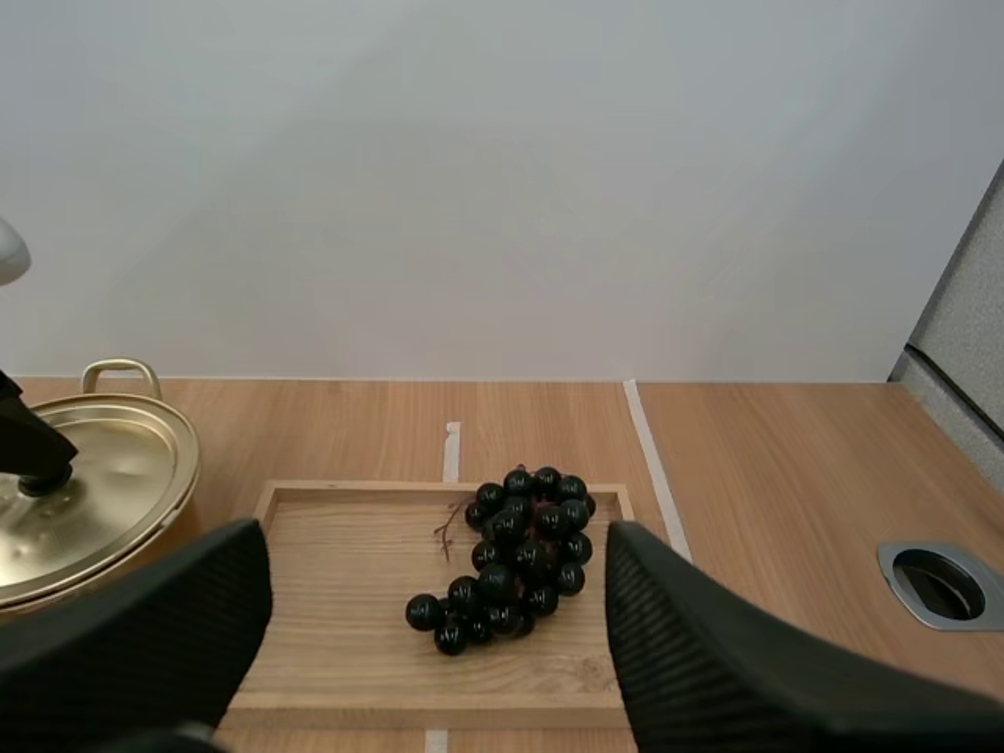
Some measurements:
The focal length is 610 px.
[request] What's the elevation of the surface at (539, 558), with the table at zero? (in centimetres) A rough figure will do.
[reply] 6 centimetres
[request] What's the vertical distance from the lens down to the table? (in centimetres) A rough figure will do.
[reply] 35 centimetres
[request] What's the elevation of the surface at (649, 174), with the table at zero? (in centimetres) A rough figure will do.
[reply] 20 centimetres
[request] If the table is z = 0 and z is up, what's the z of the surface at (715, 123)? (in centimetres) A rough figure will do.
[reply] 24 centimetres
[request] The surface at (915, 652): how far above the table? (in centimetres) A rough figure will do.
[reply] 0 centimetres
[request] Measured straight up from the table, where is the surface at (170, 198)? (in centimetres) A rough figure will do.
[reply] 18 centimetres
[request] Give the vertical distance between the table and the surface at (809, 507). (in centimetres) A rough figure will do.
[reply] 0 centimetres
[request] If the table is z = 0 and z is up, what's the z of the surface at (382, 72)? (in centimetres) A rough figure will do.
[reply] 27 centimetres
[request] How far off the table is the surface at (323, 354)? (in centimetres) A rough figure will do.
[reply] 3 centimetres
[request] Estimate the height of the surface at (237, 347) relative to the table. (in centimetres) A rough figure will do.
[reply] 4 centimetres
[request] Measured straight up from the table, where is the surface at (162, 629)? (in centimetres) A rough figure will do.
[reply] 27 centimetres
